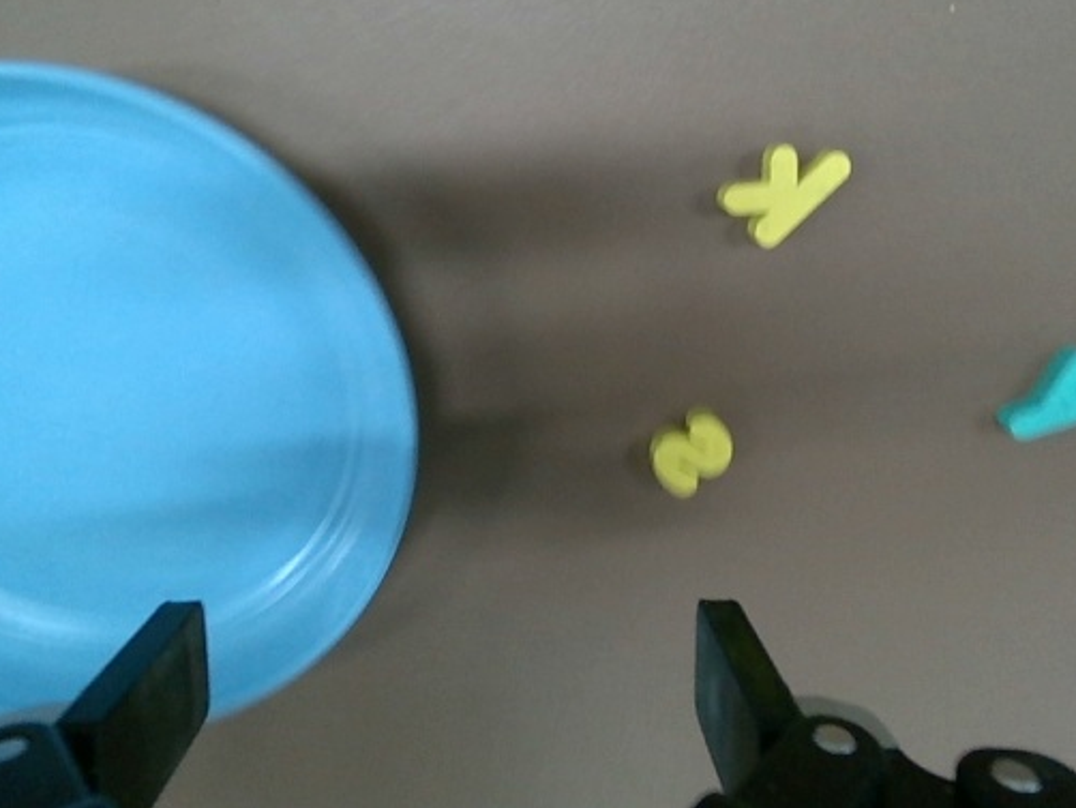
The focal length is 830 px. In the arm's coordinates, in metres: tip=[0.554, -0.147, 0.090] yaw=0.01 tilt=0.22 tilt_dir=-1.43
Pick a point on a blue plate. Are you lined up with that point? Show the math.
Blue plate: pixel (110, 369)
Spot straight below the gripper: (462, 416)
Offset right in the picture ≈ -0.100 m
Offset up in the picture ≈ 0.022 m
Picture right, in the arm's axes = (cos(yaw), sin(yaw)) = (cos(0.01), sin(0.01)) = (1.000, 0.010)
Picture up, in the arm's axes = (-sin(yaw), cos(yaw)) = (-0.010, 1.000)
Move = offset right × picture right + offset up × picture up = -0.100 × (1.000, 0.010) + 0.022 × (-0.010, 1.000) = (-0.100, 0.021) m
New position = tip + move = (0.554, -0.147) + (-0.100, 0.021) = (0.454, -0.126) m
Distance to move = √((-0.100)² + 0.021²) = 0.102 m
Lined up (within 0.02 m)? 0.102 ≥ 0.02, so no
